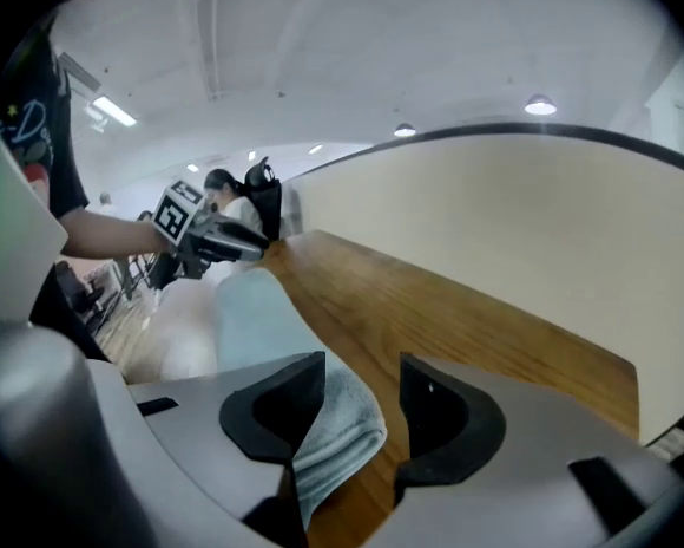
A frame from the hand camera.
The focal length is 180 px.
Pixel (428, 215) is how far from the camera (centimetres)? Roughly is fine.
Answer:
30 centimetres.
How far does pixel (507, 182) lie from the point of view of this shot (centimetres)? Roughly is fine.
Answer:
17 centimetres.
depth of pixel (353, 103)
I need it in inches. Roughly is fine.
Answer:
119 inches.
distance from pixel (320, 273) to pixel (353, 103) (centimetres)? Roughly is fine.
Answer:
463 centimetres.
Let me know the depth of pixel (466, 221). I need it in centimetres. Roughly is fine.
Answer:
24 centimetres.
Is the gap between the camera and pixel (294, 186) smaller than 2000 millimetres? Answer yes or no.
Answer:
Yes.
